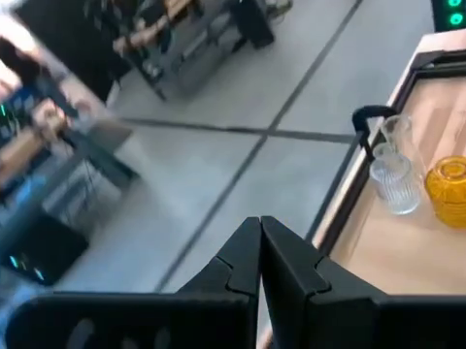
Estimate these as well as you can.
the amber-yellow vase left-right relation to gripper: right
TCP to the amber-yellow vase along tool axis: 27.6 centimetres
